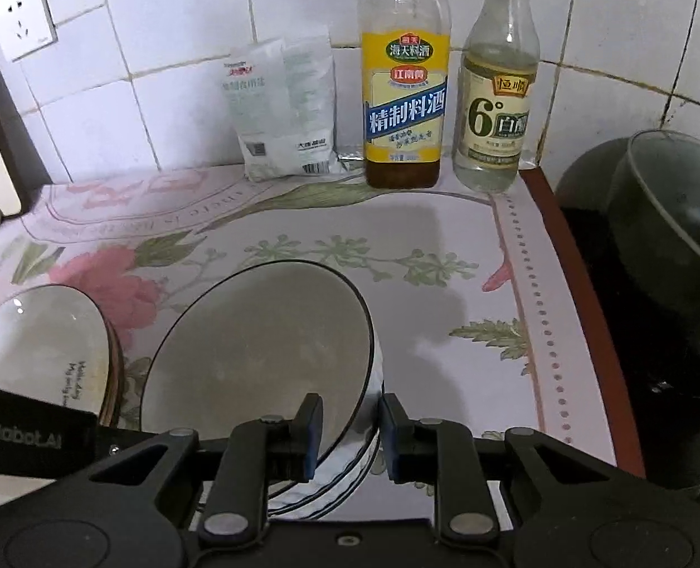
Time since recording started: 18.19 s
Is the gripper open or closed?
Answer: Partly open
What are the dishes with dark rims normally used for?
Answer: They are normally used for holding and serving food.
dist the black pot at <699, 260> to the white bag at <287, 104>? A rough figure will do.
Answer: 370 mm.
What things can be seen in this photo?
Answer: Stacked dishes, two bottles, a white bag, a pot, a floral tablecloth, a tiled wall, a wall socket and a gripper
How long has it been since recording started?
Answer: 18.19 s
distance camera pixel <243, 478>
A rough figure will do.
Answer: 67 mm.
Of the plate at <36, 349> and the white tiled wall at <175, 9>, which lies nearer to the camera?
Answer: The plate.
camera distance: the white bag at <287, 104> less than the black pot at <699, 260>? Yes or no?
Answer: No.
